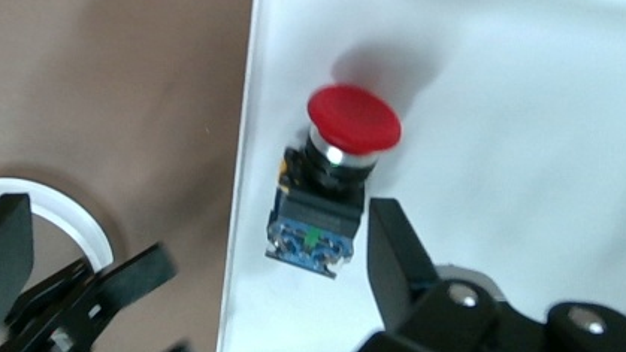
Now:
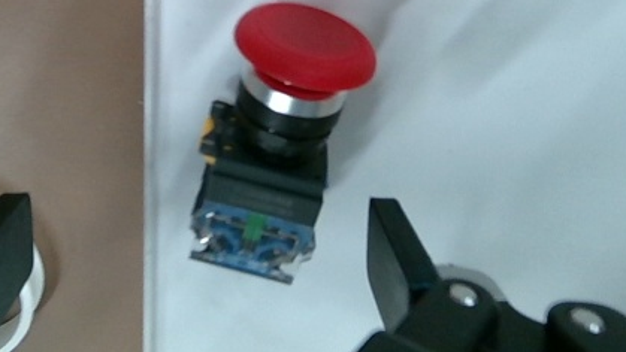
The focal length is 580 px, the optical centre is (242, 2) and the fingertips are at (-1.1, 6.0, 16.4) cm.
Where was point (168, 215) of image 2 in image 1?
[248, 224]
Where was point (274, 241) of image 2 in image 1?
[325, 247]
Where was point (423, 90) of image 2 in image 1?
[434, 148]
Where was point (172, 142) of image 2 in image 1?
[255, 173]
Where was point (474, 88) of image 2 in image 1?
[471, 150]
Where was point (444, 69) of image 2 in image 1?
[449, 135]
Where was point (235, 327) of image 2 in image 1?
[292, 309]
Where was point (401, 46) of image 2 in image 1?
[419, 118]
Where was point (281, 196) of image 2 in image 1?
[332, 217]
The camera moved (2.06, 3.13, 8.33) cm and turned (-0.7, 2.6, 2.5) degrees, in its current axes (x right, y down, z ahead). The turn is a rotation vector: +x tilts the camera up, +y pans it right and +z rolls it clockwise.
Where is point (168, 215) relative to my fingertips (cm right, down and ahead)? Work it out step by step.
Match in image 1: (248, 224)
Lens distortion: small
Without the rotation = (248, 224) rotated by (0.7, -2.6, -2.5) degrees = (231, 216)
Shift in x = 231 - 168 = 63 px
Pixels from centre = 231 - 242 = -11 px
Depth = (focal length * move right - pixels from centre * move ahead) / shift = (580 * 2.06 - (-11) * 8.33) / 63 = (1194.8 - (-91.63)) / 63 = 1286.43 / 63 = 20.4 cm
Right of the camera = (x - centre x) * depth / focal length = (168 - 242) * 20.4 / 580 = -2.6 cm
Down from the camera = (y - centre y) * depth / focal length = (215 - 2) * 20.4 / 580 = 7.5 cm
From the fingertips = (right, down, depth) - fingertips = (-2.6, 7.5, 20.4) - (-1.1, 6.0, 16.4) = (-1.5, 1.5, 4.0) cm
Between the fingers? no
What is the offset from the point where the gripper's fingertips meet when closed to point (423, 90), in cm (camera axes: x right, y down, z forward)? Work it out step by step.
Match in image 1: (434, 148)
Lens distortion: small
Without the rotation = (434, 148) rotated by (0.7, -2.6, -2.5) degrees = (411, 131)
Shift in y = 131 - 90 = 41 px
Pixels from centre = 131 - 2 = 129 px
Depth = (focal length * move down - pixels from centre * move ahead) / shift = (580 * 3.13 - 129 * 8.33) / 41 = (1815.4 - 1074.57) / 41 = 740.83 / 41 = 18.1 cm
Right of the camera = (x - centre x) * depth / focal length = (423 - 242) * 18.1 / 580 = 5.6 cm
Down from the camera = (y - centre y) * depth / focal length = (90 - 2) * 18.1 / 580 = 2.7 cm
From the fingertips = (right, down, depth) - fingertips = (5.6, 2.7, 18.1) - (-1.1, 6.0, 16.4) = (6.7, -3.3, 1.7) cm
Between the fingers? no
